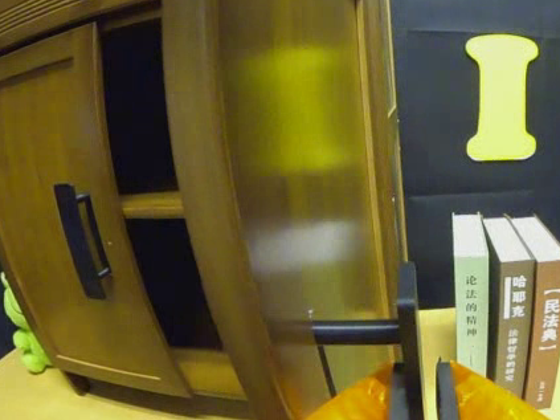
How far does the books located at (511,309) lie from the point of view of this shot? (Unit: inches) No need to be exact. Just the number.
18
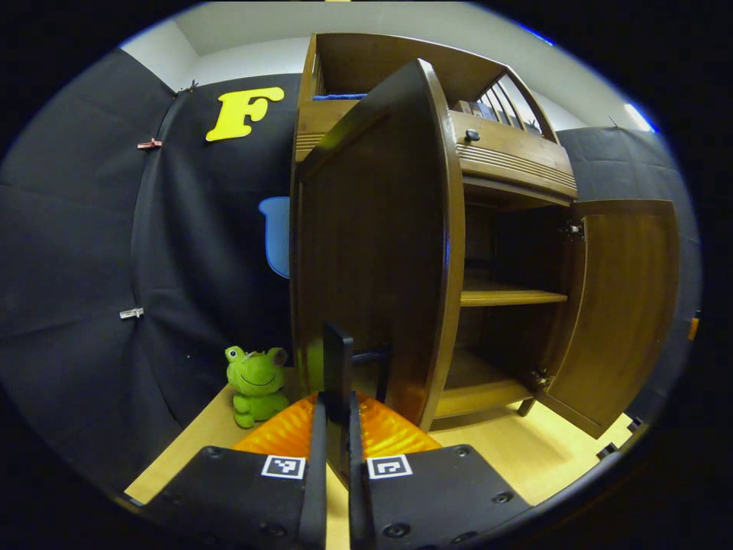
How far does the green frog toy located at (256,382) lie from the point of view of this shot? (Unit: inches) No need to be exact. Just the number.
18
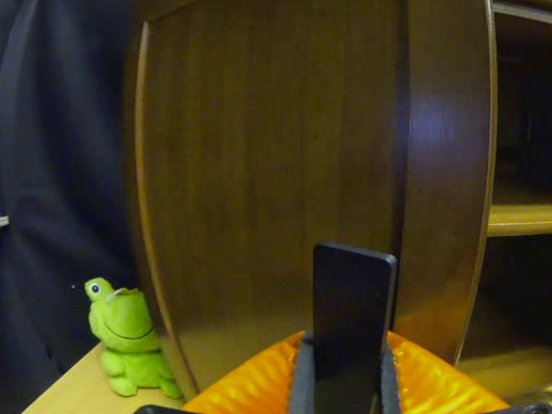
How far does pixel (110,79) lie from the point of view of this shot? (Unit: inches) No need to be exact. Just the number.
28
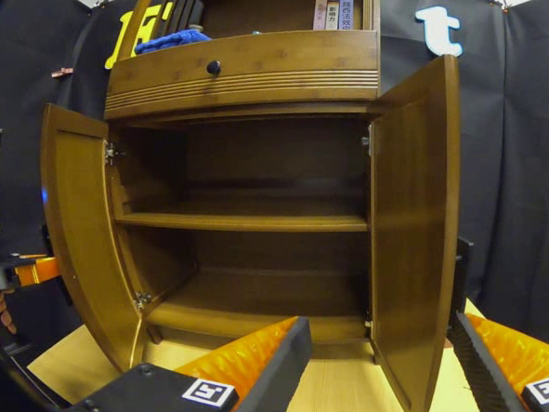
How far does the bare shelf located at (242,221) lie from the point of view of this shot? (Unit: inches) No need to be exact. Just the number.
22
